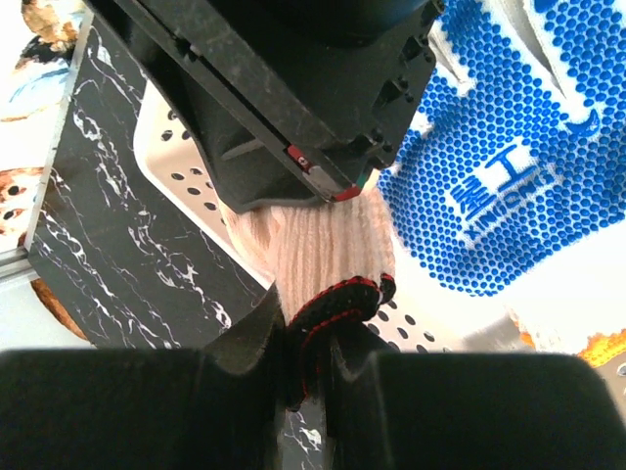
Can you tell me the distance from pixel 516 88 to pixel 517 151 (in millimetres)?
28

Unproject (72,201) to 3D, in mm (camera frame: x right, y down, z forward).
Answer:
(-266, -43, 434)

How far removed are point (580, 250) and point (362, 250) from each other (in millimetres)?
129

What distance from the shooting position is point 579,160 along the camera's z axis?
0.546 feet

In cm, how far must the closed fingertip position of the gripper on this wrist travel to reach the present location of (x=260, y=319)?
5.1

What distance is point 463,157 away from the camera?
188mm

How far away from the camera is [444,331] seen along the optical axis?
0.806 feet

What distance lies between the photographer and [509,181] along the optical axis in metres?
0.18

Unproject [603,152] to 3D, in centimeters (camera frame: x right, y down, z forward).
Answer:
(12.7, -3.7, 16.1)

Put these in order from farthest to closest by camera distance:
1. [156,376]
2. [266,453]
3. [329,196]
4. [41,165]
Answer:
[41,165]
[329,196]
[266,453]
[156,376]

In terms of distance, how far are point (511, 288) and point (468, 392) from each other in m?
0.18

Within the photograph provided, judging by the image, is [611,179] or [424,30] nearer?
[424,30]

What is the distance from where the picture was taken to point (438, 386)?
0.105 ft

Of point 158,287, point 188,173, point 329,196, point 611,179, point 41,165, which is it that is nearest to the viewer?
point 329,196

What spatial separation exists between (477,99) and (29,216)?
56.0cm

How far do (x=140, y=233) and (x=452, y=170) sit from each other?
31.4cm

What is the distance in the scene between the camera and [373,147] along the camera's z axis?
86 mm

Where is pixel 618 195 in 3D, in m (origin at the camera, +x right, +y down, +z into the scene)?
(0.133, -0.018, 0.161)

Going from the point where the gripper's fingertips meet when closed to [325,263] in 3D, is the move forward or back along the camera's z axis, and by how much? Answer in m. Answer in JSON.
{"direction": "back", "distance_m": 0.046}

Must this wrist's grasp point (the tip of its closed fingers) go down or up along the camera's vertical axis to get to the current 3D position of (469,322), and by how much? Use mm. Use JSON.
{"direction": "down", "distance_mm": 35}

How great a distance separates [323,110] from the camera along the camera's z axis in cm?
7.5

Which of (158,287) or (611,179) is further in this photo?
(158,287)

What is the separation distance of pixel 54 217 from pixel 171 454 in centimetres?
53.2

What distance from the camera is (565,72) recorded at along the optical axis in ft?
0.52

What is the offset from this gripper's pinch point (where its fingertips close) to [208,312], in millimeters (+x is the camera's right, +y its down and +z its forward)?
(-94, 54, 225)

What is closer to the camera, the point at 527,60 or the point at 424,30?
the point at 424,30

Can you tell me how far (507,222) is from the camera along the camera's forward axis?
0.18 metres
